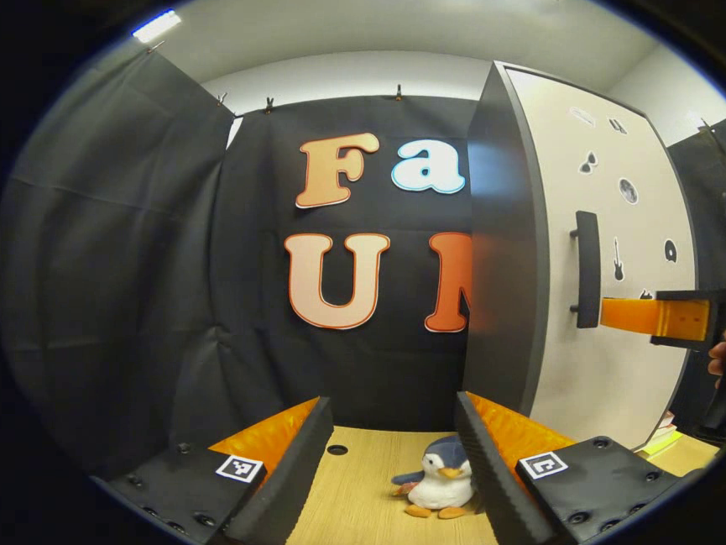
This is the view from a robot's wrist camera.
Is it the case that the handle at (587, 267) lies farther from the camera than the spot at pixel (342, 373)?
a. Yes b. No
Answer:
b
Give the depth of the spot at pixel (447, 238) relative to the camera.
a. 477 mm b. 684 mm
Answer:
b
The spot at pixel (562, 397) or the spot at pixel (329, 302): which one is farther away from the camera?
a. the spot at pixel (562, 397) b. the spot at pixel (329, 302)
Answer:
b
Please verify whether the lens is less than 1000 mm from the spot at pixel (183, 333).
a. Yes b. No
Answer:
a
Say the depth of the spot at pixel (222, 347).
a. 741 mm b. 407 mm c. 224 mm
Answer:
a
